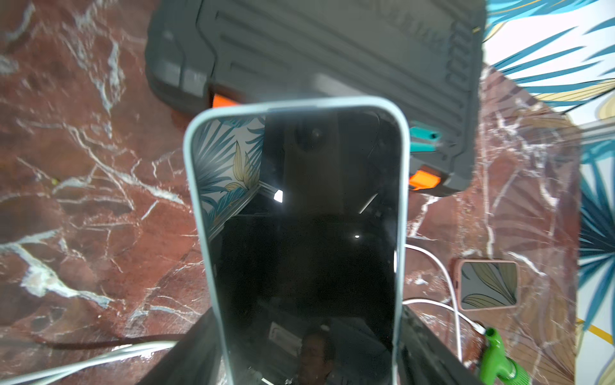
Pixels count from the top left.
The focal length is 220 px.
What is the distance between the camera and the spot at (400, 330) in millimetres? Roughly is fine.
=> 84
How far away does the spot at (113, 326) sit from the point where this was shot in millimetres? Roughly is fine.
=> 199
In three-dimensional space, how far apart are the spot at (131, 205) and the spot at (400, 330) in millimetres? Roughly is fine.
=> 247
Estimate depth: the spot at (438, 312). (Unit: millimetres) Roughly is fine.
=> 335
